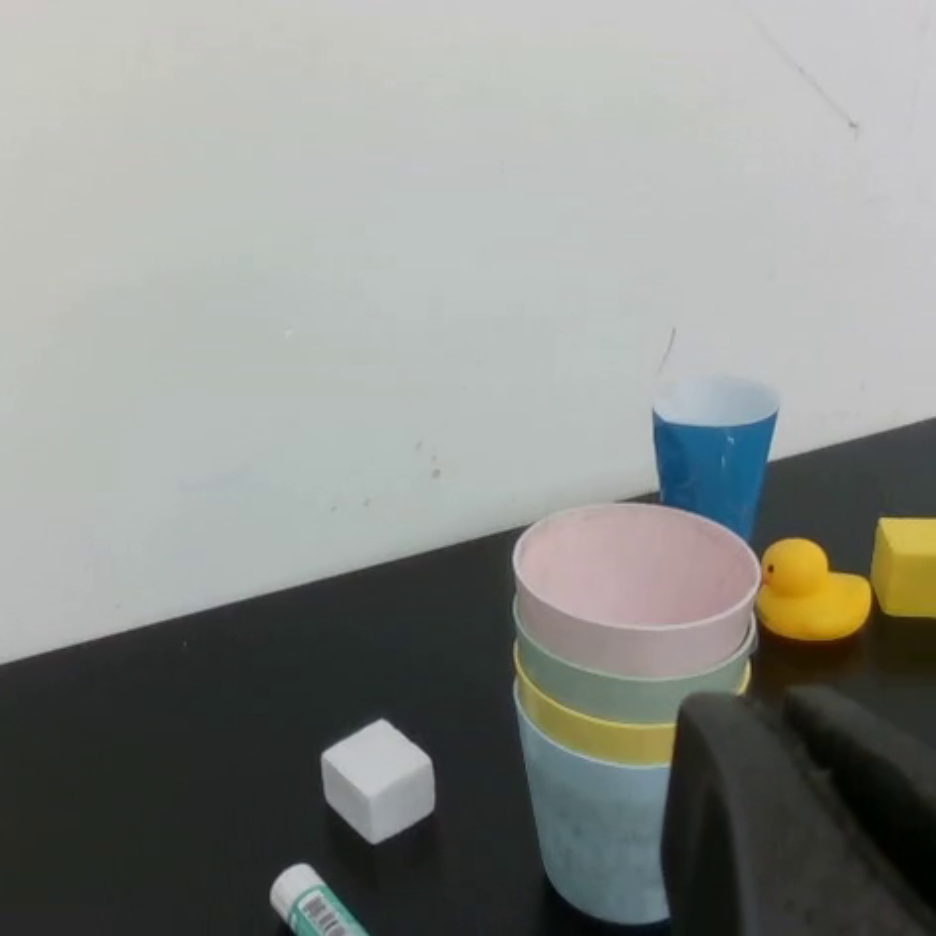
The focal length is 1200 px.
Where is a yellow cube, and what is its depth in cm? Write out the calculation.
Location: (903, 570)
Opposite edges: (903, 518), (903, 615)
Apparent size = 615 − 518 = 97 px
Real size ≈ 4.8 cm
Distance from the camera = focal length × real size / apparent size = 1200 × 4.8 / 97 = 59.4 cm
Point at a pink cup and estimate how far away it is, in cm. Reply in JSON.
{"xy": [643, 589], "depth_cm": 44.2}
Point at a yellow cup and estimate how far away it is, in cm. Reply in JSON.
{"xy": [603, 738], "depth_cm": 40.3}
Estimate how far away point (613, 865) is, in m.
0.434
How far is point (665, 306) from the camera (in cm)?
69.2
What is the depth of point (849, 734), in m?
0.103
